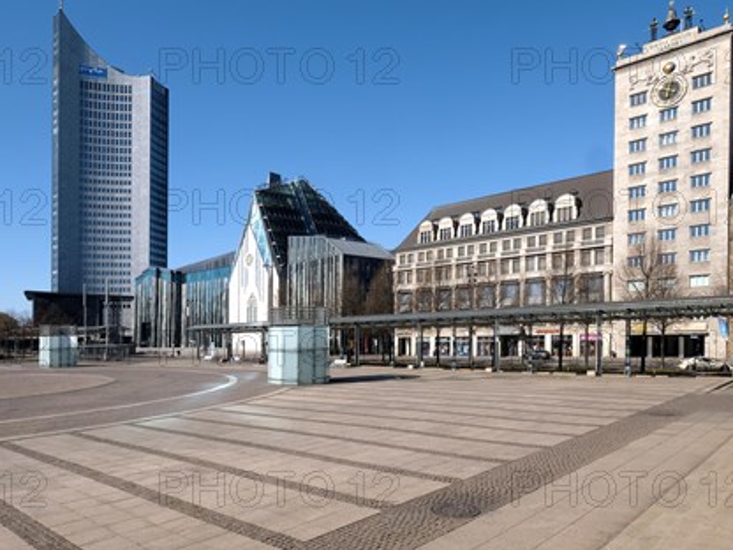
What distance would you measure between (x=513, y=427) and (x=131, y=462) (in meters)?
9.81

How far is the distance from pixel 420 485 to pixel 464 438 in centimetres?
484

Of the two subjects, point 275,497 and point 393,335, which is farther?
point 393,335

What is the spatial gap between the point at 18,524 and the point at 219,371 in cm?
3969

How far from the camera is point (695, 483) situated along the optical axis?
30.9ft

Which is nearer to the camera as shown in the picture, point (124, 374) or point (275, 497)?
point (275, 497)

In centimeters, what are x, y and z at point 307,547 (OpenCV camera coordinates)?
(-69, 312, 656)

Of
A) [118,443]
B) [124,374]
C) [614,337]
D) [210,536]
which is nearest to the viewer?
[210,536]

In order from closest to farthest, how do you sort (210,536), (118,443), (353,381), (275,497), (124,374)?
(210,536) < (275,497) < (118,443) < (353,381) < (124,374)

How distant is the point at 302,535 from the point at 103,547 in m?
2.31

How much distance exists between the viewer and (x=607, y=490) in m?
9.02

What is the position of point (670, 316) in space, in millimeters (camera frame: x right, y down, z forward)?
(18450, 2535, 36222)

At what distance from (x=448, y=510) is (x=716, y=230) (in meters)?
66.5

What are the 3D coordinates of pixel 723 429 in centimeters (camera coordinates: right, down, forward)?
(898, 390, 1512)

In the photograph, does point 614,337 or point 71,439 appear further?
point 614,337

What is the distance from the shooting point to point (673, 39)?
67.9 m

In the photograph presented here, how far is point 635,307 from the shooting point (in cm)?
3473

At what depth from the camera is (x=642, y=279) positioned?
202 ft

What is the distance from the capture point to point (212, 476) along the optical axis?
9752 millimetres

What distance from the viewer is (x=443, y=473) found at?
10.3m

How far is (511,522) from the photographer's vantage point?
751cm

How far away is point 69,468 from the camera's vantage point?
10386mm

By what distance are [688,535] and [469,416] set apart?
1087 centimetres
